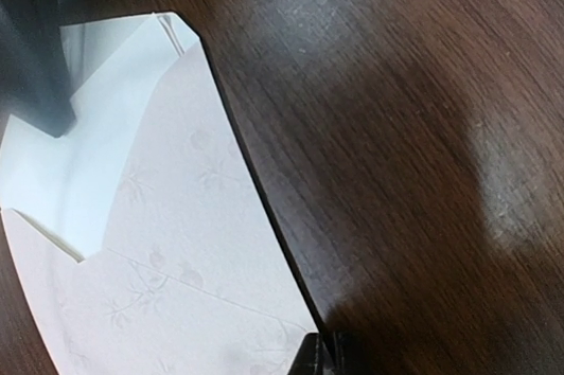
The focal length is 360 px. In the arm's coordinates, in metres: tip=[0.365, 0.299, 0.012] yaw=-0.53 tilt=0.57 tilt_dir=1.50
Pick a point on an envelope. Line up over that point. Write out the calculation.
Envelope: pixel (161, 290)
Spot straight below the gripper: (330, 346)
Offset right in the picture ≈ -0.061 m
Offset up in the picture ≈ 0.011 m
Picture right, in the arm's axes = (cos(yaw), sin(yaw)) = (cos(-0.53), sin(-0.53)) = (0.863, -0.506)
Picture up, in the arm's axes = (-sin(yaw), cos(yaw)) = (0.506, 0.863)
Move = offset right · picture right + offset up · picture up = -0.061 · (0.863, -0.506) + 0.011 · (0.506, 0.863) = (-0.047, 0.040) m
Target = tip + move = (0.365, 0.299) + (-0.047, 0.040) = (0.318, 0.339) m
Length of the move = √((-0.047)² + 0.040²) = 0.062 m
Lined up before moving (within 0.02 m)? 0.062 ≥ 0.02, so no
